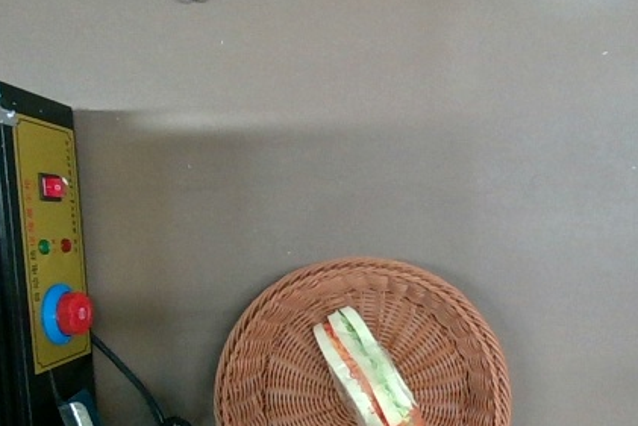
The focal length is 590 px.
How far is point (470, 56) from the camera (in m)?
0.60
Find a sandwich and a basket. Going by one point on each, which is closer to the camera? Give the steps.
Sandwich: pixel (365, 378), depth: about 52.4 cm
Basket: pixel (275, 420), depth: about 62.3 cm
Compare the depths: 52.4 < 62.3
Answer: sandwich
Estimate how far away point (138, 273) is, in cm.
62.0
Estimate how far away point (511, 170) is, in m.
0.61
